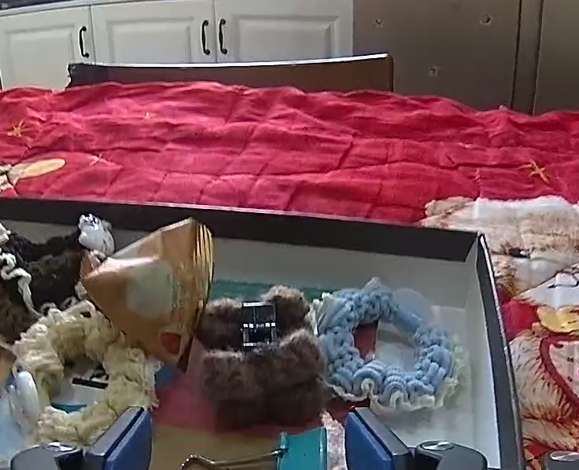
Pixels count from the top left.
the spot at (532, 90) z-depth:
1.28 metres
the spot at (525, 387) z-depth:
0.22 metres
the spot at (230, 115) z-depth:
0.53 metres
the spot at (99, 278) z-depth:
0.20 metres
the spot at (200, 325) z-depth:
0.21 metres
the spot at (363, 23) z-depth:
1.33 metres
